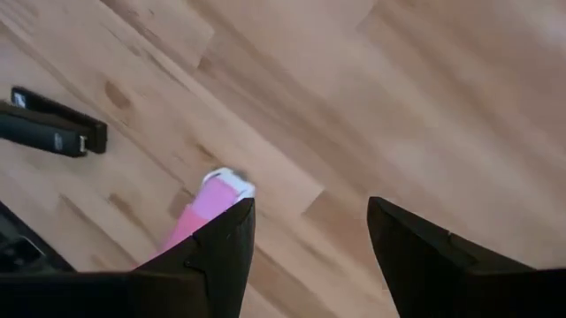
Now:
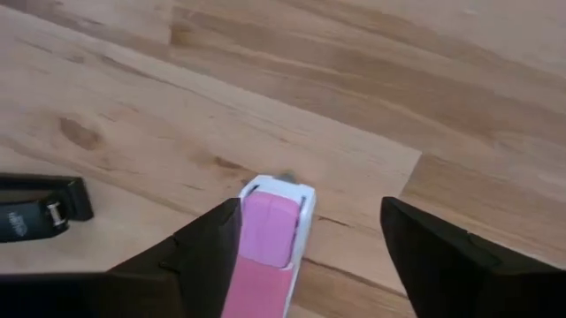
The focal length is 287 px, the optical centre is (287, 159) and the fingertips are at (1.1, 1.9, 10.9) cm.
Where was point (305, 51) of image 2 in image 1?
[274, 106]
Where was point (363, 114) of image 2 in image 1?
[296, 153]
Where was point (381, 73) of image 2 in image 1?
[313, 135]
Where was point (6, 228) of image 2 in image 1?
[49, 141]
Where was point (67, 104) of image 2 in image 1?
[116, 75]
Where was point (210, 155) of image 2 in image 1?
[197, 142]
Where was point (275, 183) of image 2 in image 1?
[232, 176]
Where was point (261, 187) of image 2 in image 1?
[221, 175]
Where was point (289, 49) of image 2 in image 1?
[266, 100]
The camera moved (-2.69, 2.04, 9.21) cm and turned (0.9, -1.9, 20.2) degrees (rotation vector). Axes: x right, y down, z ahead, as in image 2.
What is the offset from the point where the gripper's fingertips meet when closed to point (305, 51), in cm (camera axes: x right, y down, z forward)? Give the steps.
Match in image 1: (274, 106)
Lens distortion: small
With the camera's turn undone = (274, 106) rotated by (-0.9, 1.9, -20.2) degrees = (267, 117)
Disparity in y = 117 - 51 = 66 px
Pixels from centre = 117 - 159 = -42 px
Depth = (focal length * move down - pixels from centre * move ahead) / disparity = (287 * 2.04 - (-42) * 9.21) / 66 = (585.48 - (-386.82)) / 66 = 972.3 / 66 = 14.7 cm
Right of the camera = (x - centre x) * depth / focal length = (305 - 287) * 14.7 / 287 = 0.9 cm
Down from the camera = (y - centre y) * depth / focal length = (51 - 159) * 14.7 / 287 = -5.5 cm
Offset = (right, down, depth) - fingertips = (0.9, -5.5, 14.7) - (1.1, 1.9, 10.9) = (-0.2, -7.4, 3.8) cm
Between the fingers? no
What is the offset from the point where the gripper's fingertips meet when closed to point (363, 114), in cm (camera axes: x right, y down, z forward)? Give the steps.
Match in image 1: (296, 153)
Lens distortion: small
With the camera's turn undone = (296, 153) rotated by (-0.9, 1.9, -20.2) degrees = (303, 153)
Disparity in x = 303 - 363 = -60 px
Pixels from centre = 303 - 287 = 16 px
Depth = (focal length * move right - pixels from centre * move ahead) / disparity = (287 * (-2.69) - 16 * 9.21) / (-60) = (-772.03 - 147.36) / (-60) = -919.39 / (-60) = 15.3 cm
Right of the camera = (x - centre x) * depth / focal length = (363 - 287) * 15.3 / 287 = 4.1 cm
Down from the camera = (y - centre y) * depth / focal length = (114 - 159) * 15.3 / 287 = -2.4 cm
Offset = (right, down, depth) - fingertips = (4.1, -2.4, 15.3) - (1.1, 1.9, 10.9) = (3.0, -4.3, 4.4) cm
Between the fingers? no
